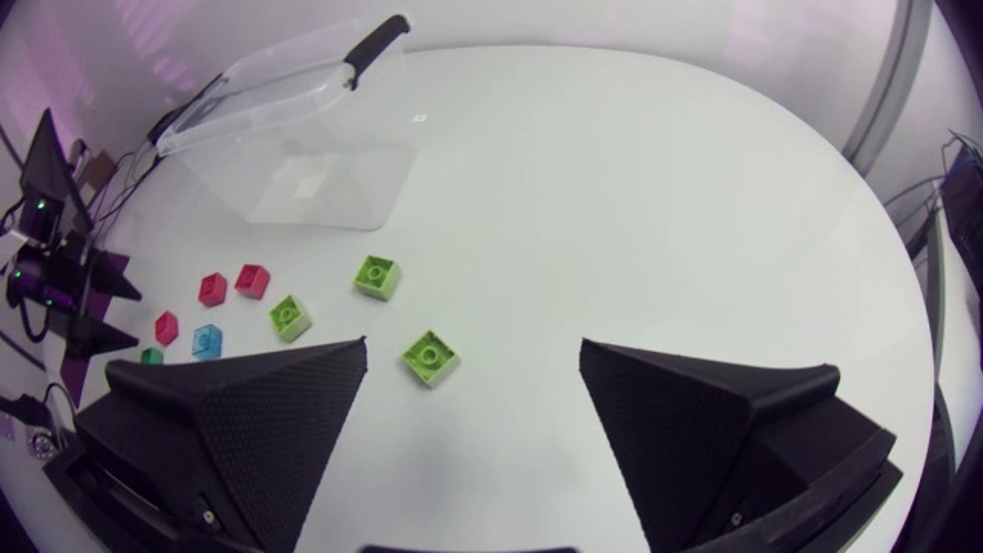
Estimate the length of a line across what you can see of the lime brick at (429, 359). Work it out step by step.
Real span: about 3.5 cm
Endpoints: (415, 374), (446, 342)
Apparent span = sqrt((446 - 415)^2 + (374 - 342)^2) = 45 px
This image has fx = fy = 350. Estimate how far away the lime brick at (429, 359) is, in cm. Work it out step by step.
Depth = focal length * real span / apparent span = 350 * 3.5 / 45 = 27.2 cm
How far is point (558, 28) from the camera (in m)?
0.547
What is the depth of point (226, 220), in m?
0.422
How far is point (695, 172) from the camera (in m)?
0.346
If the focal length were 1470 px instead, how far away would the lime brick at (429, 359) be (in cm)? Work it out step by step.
Depth = focal length * real span / apparent span = 1470 * 3.5 / 45 = 114.3 cm
